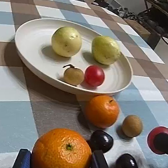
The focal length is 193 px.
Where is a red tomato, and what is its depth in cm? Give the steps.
Pixel: (94, 75)
Opposite edges: (84, 71), (103, 81)
Apparent size = √((103 − 84)² + (81 − 71)²) = 21 px
True size ≈ 3.0 cm
Depth = focal length × true size ÷ apparent size = 193 × 3.0 ÷ 21 = 27.6 cm
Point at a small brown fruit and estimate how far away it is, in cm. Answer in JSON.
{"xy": [73, 74], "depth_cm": 25.2}
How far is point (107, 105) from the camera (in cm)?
22.0
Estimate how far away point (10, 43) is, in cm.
30.0
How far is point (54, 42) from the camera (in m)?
0.286
